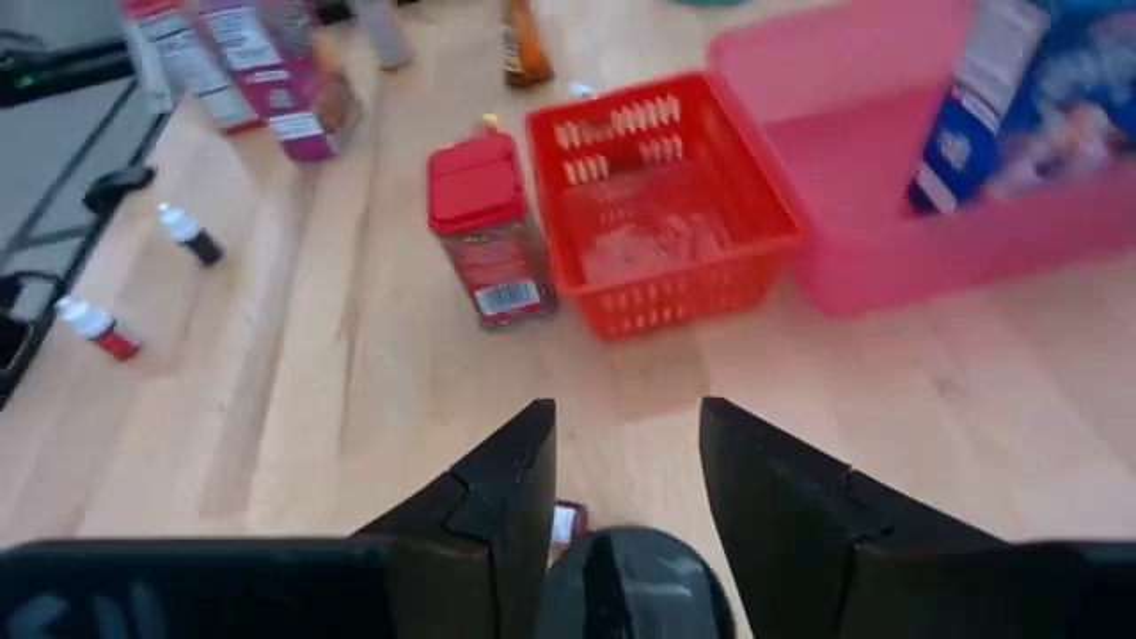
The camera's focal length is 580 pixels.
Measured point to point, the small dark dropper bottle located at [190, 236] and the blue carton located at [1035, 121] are 19 inches apart.
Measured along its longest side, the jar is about 4 inches.
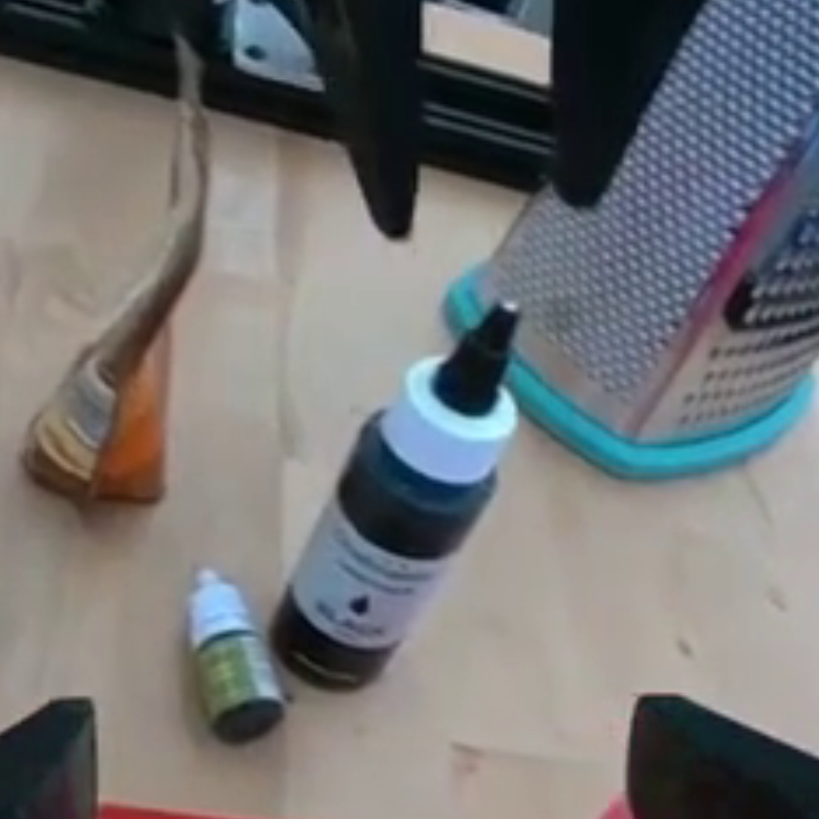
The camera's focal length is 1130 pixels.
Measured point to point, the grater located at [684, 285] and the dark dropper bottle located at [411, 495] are 7 inches apart.
